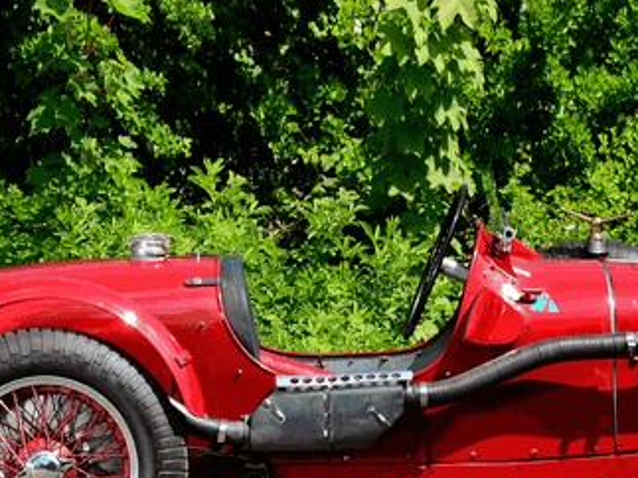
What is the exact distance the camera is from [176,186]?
15707mm

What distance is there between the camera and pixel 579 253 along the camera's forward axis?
8.81 metres

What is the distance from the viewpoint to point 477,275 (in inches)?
328

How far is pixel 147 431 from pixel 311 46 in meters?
8.44

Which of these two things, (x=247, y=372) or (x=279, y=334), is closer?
(x=247, y=372)

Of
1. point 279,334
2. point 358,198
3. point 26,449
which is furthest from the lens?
point 358,198

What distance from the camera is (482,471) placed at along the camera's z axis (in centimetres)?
828

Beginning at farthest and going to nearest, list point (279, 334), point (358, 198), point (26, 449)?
1. point (358, 198)
2. point (279, 334)
3. point (26, 449)

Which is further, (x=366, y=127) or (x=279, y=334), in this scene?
(x=366, y=127)

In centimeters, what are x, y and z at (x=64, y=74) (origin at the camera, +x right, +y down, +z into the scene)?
(-165, -107, 1535)

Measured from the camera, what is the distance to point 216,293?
840cm

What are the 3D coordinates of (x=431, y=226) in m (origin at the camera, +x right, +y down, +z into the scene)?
(0.68, -0.08, 14.28)

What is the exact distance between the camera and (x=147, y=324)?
819 cm

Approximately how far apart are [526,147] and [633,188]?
3.10 ft

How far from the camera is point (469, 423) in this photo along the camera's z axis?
8.29 metres

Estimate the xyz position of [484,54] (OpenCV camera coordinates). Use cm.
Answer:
(111, -124, 1574)

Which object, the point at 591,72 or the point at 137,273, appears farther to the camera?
the point at 591,72

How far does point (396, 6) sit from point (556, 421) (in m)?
6.62

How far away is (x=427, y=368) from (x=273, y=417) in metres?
0.59

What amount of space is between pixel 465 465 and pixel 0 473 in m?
1.61

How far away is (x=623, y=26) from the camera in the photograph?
15394 mm

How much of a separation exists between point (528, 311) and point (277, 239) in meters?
7.17

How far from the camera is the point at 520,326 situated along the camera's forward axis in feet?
27.1
